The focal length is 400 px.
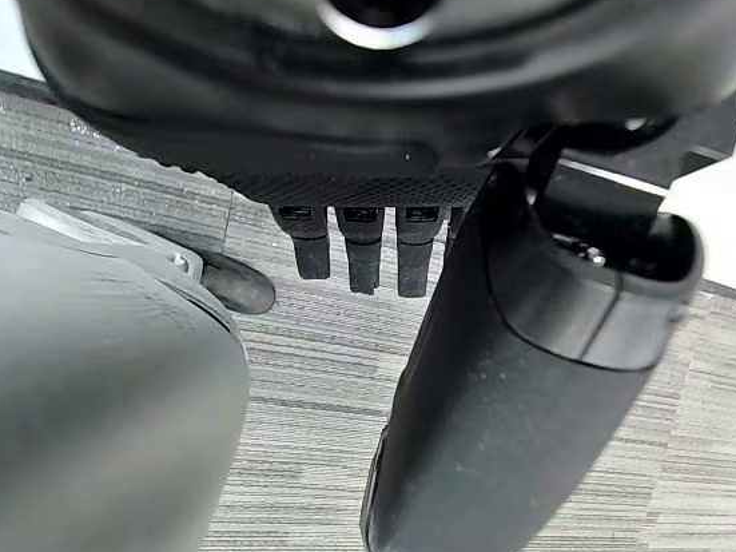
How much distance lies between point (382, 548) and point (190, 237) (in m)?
0.534

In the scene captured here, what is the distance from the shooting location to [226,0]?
0.042 m

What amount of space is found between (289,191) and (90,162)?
0.543 metres

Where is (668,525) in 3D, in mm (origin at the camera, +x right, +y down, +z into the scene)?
(675, 562, 864)

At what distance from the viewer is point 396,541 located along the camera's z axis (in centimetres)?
8.3

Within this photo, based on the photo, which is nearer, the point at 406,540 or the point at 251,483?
the point at 406,540

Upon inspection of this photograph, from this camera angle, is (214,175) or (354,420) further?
(354,420)

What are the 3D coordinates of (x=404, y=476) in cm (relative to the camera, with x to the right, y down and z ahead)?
(0.7, 3.7, 7.5)

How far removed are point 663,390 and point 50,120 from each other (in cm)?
109.6

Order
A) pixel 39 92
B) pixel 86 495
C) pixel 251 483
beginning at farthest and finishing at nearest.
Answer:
pixel 251 483 > pixel 39 92 > pixel 86 495

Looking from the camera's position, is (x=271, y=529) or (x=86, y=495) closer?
(x=86, y=495)

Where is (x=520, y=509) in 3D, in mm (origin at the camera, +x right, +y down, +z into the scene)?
(26, 40, 69)

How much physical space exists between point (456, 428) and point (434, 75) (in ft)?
0.166

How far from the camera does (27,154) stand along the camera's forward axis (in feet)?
1.637

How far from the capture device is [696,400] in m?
0.820

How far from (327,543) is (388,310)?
0.394 m

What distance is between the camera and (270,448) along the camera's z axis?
0.620m

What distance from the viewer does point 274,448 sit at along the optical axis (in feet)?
2.040

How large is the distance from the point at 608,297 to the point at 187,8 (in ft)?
0.187

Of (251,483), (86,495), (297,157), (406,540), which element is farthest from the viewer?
(251,483)

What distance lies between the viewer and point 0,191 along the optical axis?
0.501 meters

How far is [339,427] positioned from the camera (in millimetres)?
640

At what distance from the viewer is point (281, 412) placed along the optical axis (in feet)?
2.017
